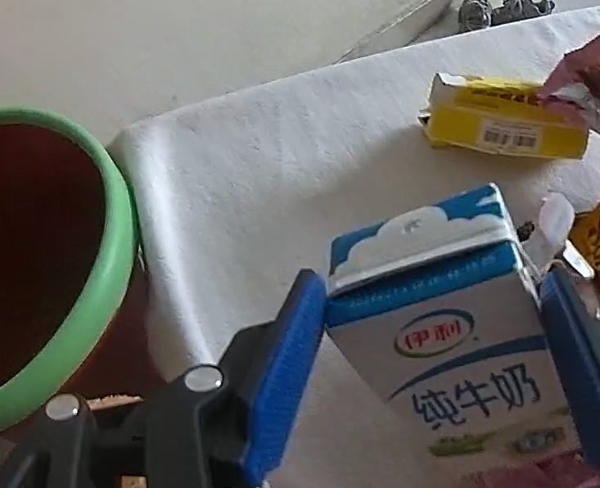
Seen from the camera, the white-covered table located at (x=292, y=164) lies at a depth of 0.353 metres.
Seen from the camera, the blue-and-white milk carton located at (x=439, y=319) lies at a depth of 0.111 metres.
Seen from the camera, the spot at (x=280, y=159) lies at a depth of 0.355 metres.
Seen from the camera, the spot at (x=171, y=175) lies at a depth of 0.349 metres.
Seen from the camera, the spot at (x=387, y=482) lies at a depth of 0.241 metres.
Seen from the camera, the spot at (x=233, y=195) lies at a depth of 0.341 metres.
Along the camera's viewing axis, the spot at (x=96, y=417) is 0.087 metres out.
